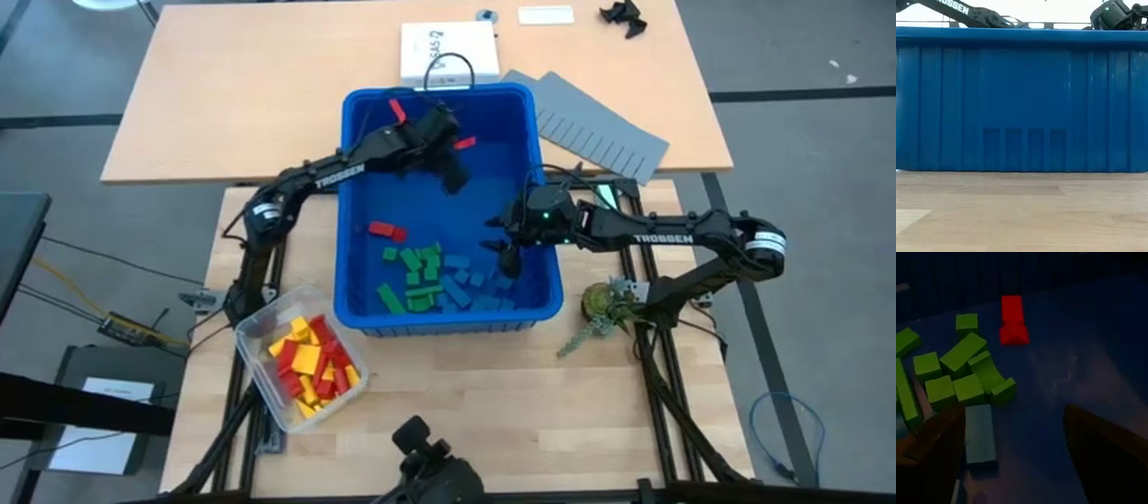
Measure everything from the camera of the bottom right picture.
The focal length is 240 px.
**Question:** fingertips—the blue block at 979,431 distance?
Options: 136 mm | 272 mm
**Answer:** 136 mm

